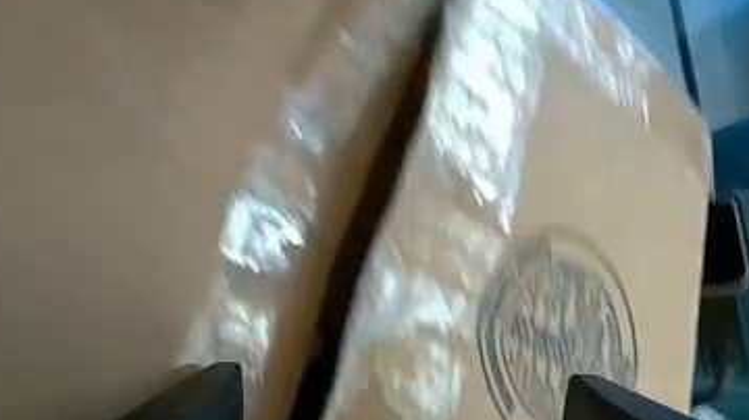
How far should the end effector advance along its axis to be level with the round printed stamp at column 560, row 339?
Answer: 5.8 cm.
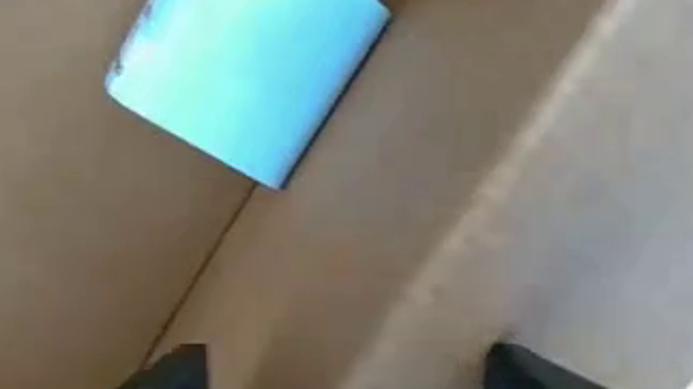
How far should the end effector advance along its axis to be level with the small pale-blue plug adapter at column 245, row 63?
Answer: 5.2 cm.
